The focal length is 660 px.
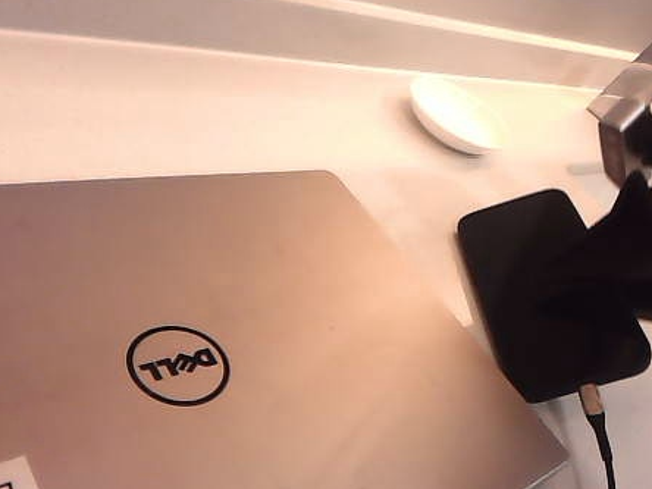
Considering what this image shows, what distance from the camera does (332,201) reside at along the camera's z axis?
404 mm

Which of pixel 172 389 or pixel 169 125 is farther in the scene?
pixel 169 125

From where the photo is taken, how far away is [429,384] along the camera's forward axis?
318 millimetres

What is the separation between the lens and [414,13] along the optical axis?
63.7cm

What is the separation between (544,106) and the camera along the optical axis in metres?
0.764

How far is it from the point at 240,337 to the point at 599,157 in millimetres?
555

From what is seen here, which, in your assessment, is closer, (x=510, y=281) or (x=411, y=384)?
(x=411, y=384)

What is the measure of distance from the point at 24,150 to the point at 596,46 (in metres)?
0.736

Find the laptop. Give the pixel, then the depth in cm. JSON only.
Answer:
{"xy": [198, 403], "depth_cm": 26.2}

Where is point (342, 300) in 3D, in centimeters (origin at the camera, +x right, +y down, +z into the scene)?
(0.9, 2.9, 34.0)

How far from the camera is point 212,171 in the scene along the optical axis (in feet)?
1.364

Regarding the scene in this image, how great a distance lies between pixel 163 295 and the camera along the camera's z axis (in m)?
0.296

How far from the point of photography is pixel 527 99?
0.760 m

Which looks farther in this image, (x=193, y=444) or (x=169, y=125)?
(x=169, y=125)

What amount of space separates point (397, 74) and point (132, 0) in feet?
0.871

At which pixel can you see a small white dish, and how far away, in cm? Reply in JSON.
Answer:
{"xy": [457, 115], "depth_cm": 61.9}

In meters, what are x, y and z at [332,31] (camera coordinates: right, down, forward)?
(0.006, -0.179, 0.579)

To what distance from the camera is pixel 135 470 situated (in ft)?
0.762

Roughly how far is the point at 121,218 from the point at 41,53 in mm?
172
